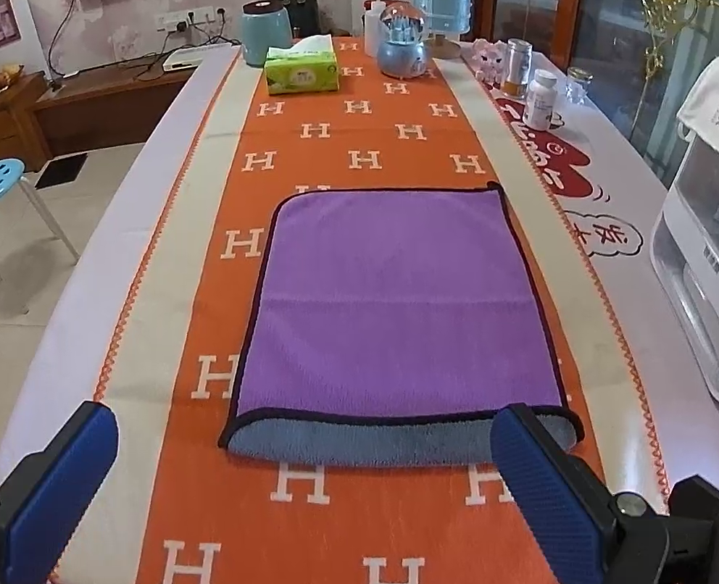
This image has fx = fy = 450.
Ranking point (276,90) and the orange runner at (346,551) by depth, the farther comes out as point (276,90).
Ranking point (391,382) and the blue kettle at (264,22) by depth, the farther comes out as the blue kettle at (264,22).
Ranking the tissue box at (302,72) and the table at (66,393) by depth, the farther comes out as the tissue box.
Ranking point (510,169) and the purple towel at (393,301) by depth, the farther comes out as point (510,169).
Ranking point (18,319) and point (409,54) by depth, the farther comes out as point (18,319).
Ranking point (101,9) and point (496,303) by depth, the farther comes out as point (101,9).
